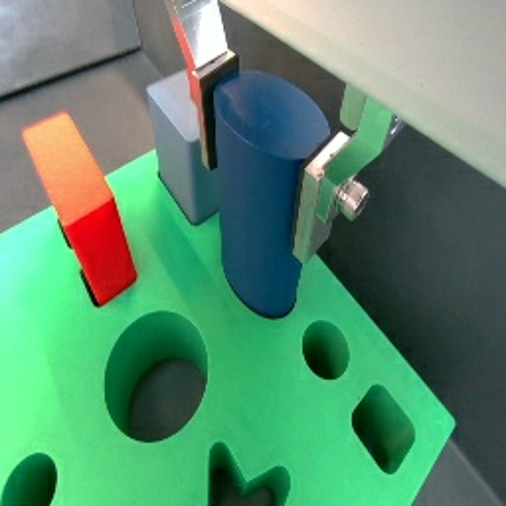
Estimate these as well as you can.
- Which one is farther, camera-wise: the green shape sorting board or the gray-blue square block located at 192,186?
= gray-blue square block
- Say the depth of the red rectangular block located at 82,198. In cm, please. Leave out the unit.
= 14
